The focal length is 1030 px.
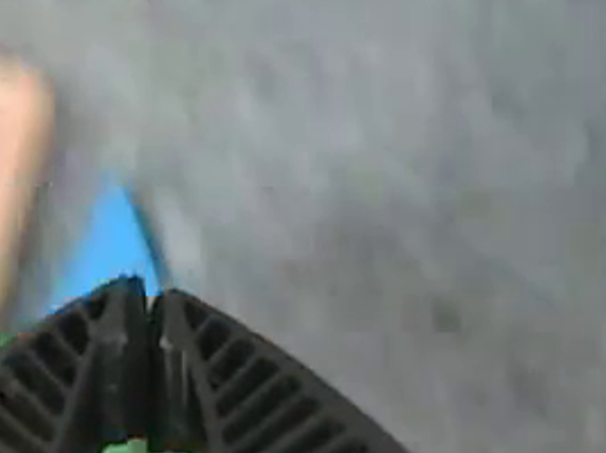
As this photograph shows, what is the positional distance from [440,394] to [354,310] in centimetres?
2.5

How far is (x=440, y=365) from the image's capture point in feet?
0.739

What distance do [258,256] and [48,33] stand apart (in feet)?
0.211

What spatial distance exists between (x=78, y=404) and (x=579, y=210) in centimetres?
15.5

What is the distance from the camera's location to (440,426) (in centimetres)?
22.5

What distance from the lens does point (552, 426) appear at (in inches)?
9.10

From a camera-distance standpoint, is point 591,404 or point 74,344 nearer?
point 74,344

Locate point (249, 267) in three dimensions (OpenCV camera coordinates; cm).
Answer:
(-1.1, 0.9, 21.7)

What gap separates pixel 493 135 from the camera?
0.231m

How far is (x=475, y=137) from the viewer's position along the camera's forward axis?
0.755 feet

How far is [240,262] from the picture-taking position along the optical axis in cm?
21.6

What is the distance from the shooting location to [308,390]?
10.6cm

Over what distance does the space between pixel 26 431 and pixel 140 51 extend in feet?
0.422

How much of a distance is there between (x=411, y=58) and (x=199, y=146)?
0.051 meters

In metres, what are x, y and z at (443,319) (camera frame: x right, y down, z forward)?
(0.029, 0.019, 0.226)

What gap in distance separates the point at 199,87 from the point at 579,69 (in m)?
0.086

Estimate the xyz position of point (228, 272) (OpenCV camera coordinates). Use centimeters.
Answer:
(-1.5, 0.9, 21.6)

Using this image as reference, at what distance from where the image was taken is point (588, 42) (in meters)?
0.238

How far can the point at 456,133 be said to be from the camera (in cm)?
22.9

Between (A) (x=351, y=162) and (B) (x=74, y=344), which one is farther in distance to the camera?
(A) (x=351, y=162)

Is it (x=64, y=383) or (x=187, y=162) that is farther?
(x=187, y=162)
